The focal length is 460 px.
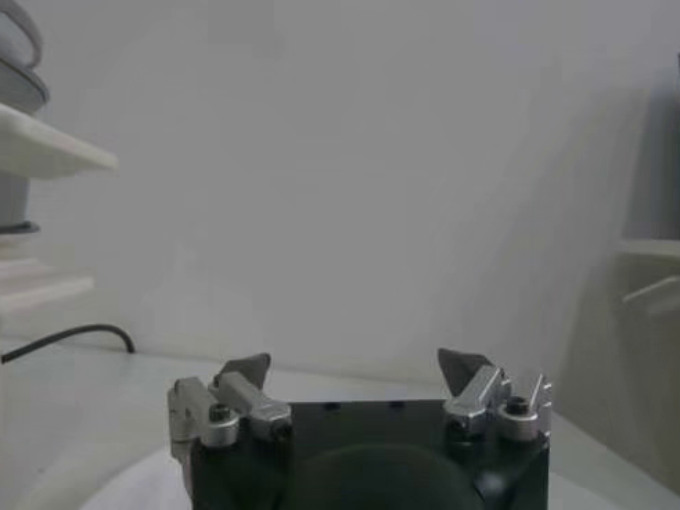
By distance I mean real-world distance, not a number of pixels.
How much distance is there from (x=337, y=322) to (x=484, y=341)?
0.678 ft

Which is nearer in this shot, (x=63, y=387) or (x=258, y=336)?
(x=63, y=387)

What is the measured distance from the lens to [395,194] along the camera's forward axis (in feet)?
1.874

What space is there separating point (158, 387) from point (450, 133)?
445 mm

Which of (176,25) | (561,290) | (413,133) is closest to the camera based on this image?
(176,25)

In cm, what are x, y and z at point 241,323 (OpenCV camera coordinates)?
(-11.8, 8.3, 54.9)

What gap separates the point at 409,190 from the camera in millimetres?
575

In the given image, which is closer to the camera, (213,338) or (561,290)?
(213,338)

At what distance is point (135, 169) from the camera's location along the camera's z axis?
0.512 meters

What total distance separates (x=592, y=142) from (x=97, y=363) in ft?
2.210

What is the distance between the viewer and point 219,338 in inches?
21.47

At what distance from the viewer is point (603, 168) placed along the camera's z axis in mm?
629

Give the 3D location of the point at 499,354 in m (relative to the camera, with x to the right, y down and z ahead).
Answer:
(0.219, 0.136, 0.623)

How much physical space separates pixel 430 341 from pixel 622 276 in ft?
0.984

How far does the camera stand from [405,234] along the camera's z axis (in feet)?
1.899

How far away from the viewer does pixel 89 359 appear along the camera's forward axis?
1.585 feet

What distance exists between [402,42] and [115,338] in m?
0.487

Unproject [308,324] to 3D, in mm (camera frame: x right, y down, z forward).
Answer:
(-39, 87, 565)

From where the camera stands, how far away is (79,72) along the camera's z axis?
0.494 metres

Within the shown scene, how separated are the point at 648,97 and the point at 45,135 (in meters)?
0.736

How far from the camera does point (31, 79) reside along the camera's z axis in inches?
8.13

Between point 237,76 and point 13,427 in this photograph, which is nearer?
point 13,427

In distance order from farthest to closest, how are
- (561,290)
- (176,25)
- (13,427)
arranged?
(561,290) > (176,25) > (13,427)
